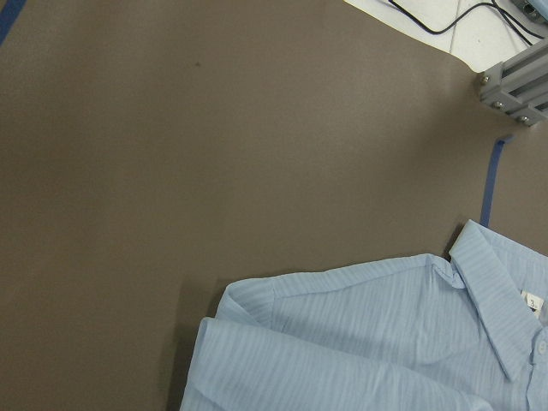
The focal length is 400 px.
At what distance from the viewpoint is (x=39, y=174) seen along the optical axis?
245 mm

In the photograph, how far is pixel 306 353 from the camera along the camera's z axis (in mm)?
263

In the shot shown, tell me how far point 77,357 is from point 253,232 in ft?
0.44

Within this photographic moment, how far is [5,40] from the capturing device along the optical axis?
0.825 feet

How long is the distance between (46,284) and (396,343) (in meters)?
0.24

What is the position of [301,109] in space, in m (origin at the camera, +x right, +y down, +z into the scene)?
(0.022, -0.078, 0.314)

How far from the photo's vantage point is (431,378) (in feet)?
1.01

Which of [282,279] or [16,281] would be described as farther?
[282,279]

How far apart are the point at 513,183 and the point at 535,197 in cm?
2.9

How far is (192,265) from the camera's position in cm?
26.5

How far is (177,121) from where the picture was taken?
0.917 feet

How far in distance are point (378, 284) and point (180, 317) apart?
0.492 feet

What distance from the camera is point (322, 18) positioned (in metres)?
0.34

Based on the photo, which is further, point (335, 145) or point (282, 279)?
point (335, 145)

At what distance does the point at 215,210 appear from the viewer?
0.908ft

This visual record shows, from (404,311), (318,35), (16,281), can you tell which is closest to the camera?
(16,281)

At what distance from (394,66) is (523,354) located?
0.27m

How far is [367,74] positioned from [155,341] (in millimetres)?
267

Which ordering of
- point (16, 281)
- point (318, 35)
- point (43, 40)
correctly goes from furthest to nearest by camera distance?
point (318, 35) → point (43, 40) → point (16, 281)

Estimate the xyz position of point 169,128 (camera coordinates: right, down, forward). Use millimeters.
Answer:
(-72, -55, 277)

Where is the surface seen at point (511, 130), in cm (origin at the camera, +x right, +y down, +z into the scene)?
(23.0, -7.5, 38.5)

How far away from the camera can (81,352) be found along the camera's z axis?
0.23 m

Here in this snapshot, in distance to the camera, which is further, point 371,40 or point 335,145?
point 371,40
